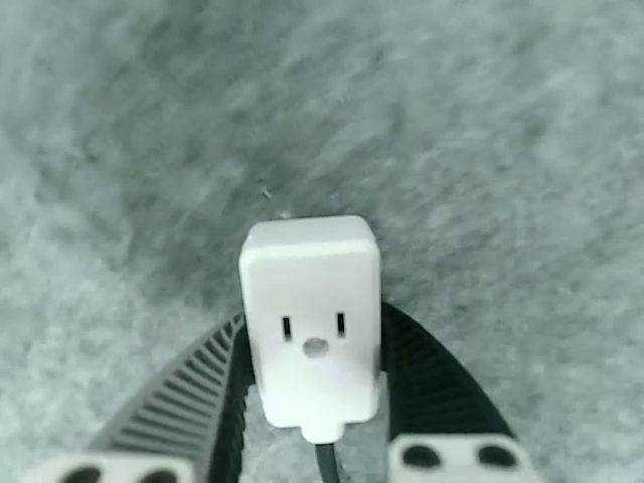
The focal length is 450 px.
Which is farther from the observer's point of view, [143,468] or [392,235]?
[392,235]

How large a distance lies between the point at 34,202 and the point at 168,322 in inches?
1.77

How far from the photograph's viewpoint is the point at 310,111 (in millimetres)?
100

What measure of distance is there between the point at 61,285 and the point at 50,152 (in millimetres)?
37

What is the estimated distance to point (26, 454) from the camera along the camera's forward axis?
15.2cm

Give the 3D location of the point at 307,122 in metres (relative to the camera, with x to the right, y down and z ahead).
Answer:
(-0.003, -0.027, 0.101)

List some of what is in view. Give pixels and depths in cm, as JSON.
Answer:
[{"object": "socket", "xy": [310, 322], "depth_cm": 10.5}]

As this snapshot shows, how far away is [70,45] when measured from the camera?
0.312 feet

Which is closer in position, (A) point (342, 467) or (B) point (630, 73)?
(B) point (630, 73)

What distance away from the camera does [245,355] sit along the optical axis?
11.0 centimetres

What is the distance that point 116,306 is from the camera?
0.124 meters

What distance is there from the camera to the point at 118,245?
116mm

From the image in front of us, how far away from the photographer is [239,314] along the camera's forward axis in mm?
120

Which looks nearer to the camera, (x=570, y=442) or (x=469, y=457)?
(x=469, y=457)

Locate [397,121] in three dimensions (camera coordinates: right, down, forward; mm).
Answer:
(17, -27, 101)

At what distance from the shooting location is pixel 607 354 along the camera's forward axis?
0.131m

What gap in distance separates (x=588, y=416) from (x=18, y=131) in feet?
0.575

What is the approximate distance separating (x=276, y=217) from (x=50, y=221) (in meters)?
0.056
